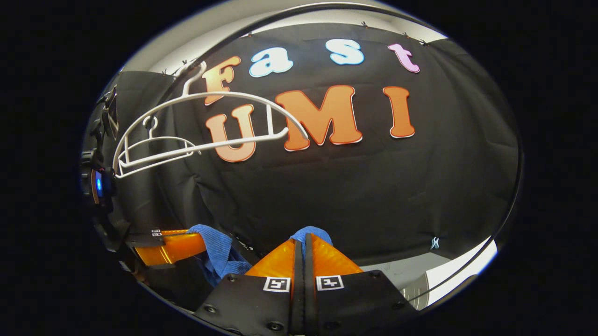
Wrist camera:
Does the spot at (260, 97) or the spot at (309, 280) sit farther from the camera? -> The spot at (260, 97)
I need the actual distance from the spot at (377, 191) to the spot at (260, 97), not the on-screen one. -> Approximately 83.3 cm
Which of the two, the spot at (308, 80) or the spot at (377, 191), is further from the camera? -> The spot at (377, 191)
